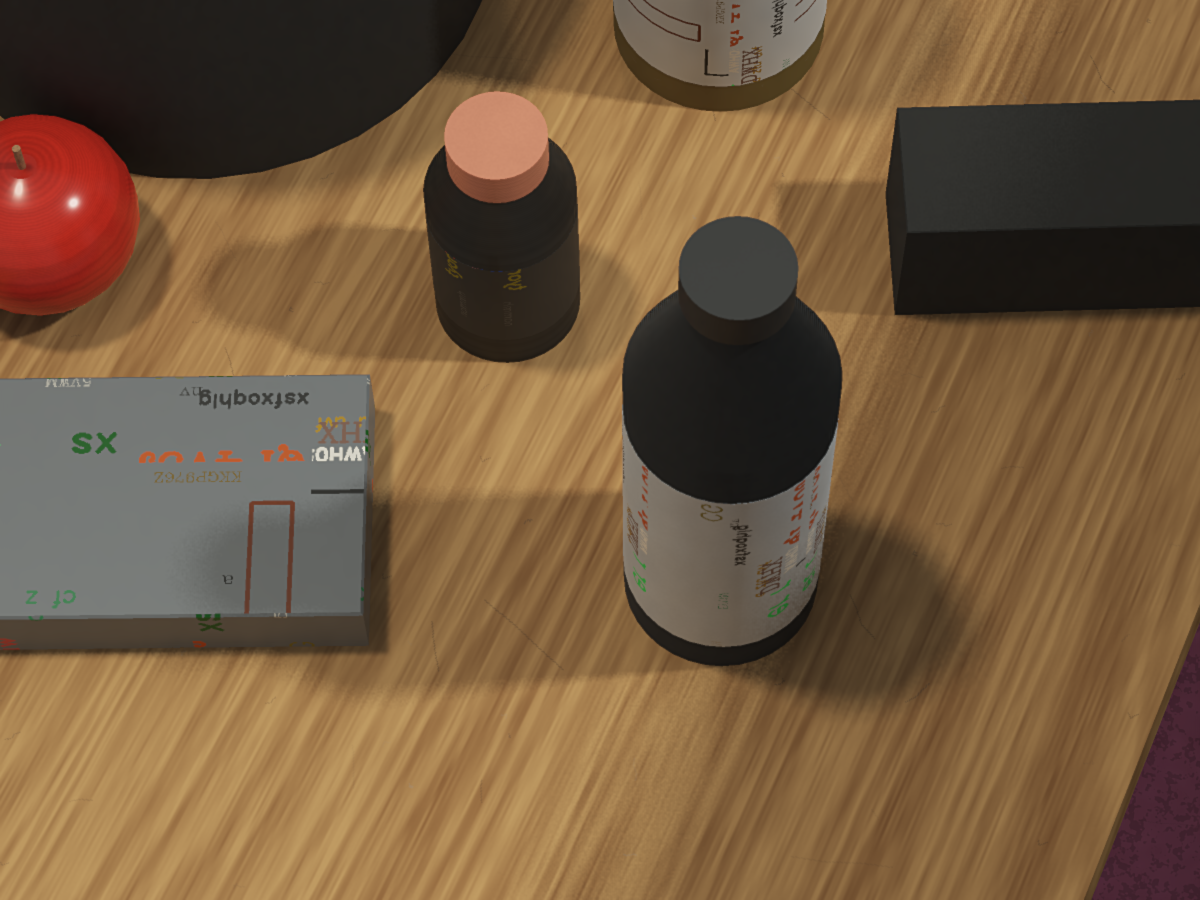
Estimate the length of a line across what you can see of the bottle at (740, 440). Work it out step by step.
True span: about 5.7 cm
Opposite edges: (622, 440), (835, 440)
Span in the image = 835 - 622 = 213 px
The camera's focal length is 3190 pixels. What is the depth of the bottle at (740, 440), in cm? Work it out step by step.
Distance = focal length * true span / span in the image = 3190 * 5.7 / 213 = 85.4 cm
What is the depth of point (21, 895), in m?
0.923
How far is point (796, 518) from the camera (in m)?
0.876
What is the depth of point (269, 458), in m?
0.959
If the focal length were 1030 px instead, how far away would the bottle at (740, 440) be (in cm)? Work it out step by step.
Distance = focal length * true span / span in the image = 1030 * 5.7 / 213 = 27.6 cm
